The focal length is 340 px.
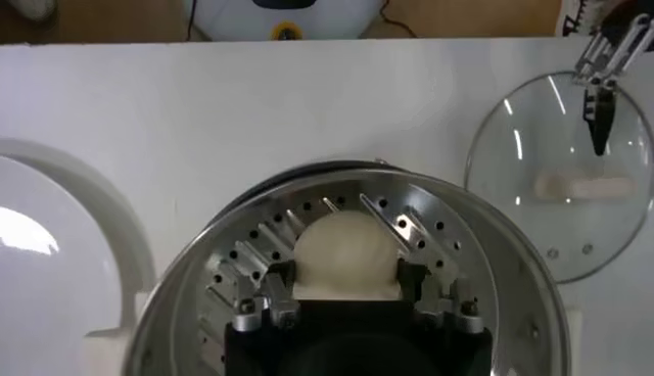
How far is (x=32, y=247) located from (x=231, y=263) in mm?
275

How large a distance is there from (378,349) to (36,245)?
41.9 cm

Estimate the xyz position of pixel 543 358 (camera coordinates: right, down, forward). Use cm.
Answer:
(16.0, 12.5, 25.4)

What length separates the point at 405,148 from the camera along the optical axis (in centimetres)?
42.7

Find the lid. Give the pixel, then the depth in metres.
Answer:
[567,174], 0.432 metres

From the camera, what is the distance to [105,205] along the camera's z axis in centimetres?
38.1

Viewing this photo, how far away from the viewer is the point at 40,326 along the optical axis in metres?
0.380

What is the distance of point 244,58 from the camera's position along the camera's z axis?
1.281 ft

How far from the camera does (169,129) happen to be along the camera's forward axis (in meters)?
0.384

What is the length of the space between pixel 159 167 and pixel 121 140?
0.164 ft

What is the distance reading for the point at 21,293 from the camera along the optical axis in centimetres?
37.5

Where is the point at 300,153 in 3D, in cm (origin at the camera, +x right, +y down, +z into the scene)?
(-3.6, -4.6, 40.9)

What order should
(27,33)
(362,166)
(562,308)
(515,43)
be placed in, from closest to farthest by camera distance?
(362,166), (562,308), (515,43), (27,33)

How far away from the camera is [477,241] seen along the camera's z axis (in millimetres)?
287

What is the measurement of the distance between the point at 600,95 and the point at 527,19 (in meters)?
1.148

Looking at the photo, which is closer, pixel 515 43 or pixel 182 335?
pixel 182 335

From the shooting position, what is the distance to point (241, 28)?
0.856 metres

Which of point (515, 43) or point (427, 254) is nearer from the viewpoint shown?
point (427, 254)
